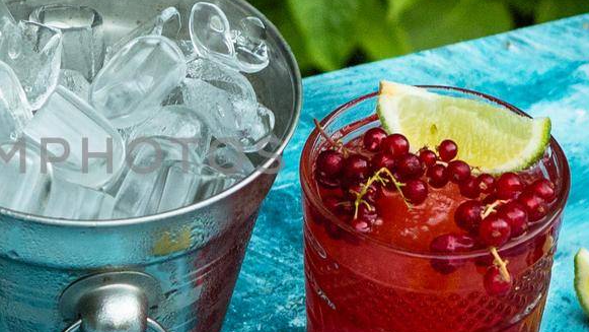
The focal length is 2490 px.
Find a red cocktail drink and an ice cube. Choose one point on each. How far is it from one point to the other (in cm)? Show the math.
Red cocktail drink: at (421, 290), depth: about 76.3 cm
Ice cube: at (76, 141), depth: about 76.4 cm
Difference across the image: about 11.5 cm
Depth difference = 76.4 - 76.3 = 0.1 cm
Total distance = sqrt(difference across the image^2 + depth difference^2) = sqrt(11.5^2 + 0.1^2) = 11.5 cm
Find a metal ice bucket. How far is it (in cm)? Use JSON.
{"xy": [101, 274], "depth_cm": 74.0}
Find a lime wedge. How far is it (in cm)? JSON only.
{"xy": [465, 126], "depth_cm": 81.6}
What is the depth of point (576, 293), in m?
0.865
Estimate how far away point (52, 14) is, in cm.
82.8
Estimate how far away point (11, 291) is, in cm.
75.5
